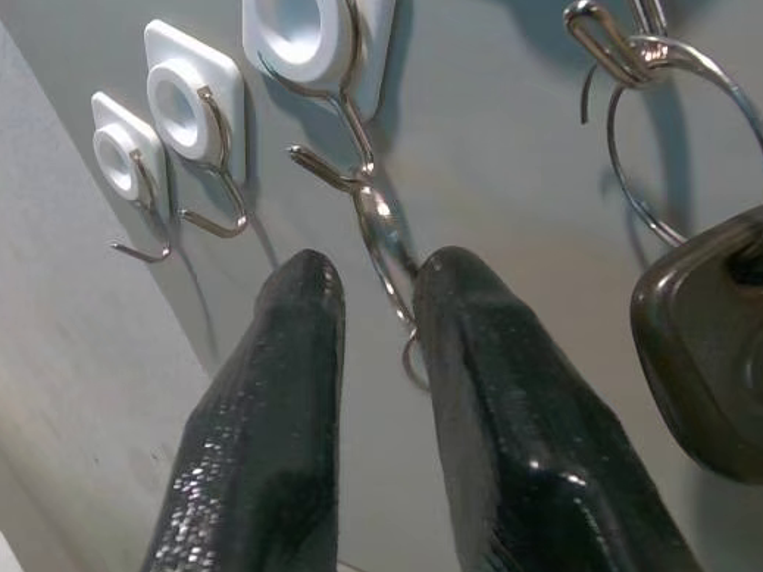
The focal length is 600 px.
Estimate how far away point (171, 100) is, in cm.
17.3
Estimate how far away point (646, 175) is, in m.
0.094
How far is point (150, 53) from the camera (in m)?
0.175
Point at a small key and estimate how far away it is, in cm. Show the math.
Pixel: (718, 316)
Edge pixels: (720, 225), (720, 472)
Apparent size = 472 - 225 = 247 px
Actual size ~ 3.2 cm
Distance = focal length * actual size / apparent size = 600 * 3.2 / 247 = 7.8 cm
